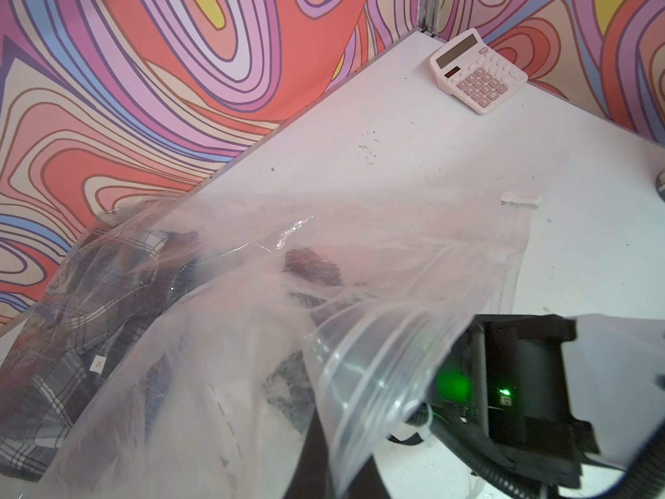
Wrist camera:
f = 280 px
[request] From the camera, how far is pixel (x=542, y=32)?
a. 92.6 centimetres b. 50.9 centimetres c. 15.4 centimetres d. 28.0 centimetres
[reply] b.
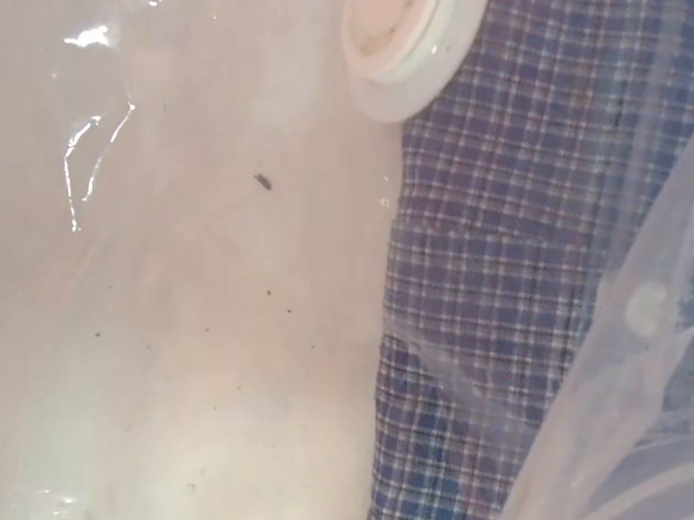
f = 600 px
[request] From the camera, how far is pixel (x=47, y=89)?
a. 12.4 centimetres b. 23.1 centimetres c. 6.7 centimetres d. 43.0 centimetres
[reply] b.
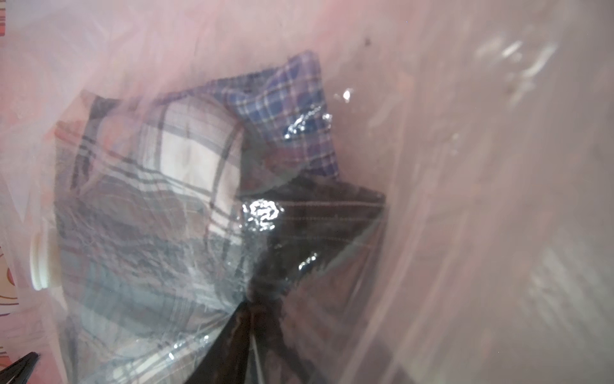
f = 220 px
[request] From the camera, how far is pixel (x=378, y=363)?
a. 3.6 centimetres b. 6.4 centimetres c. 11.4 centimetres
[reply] b.
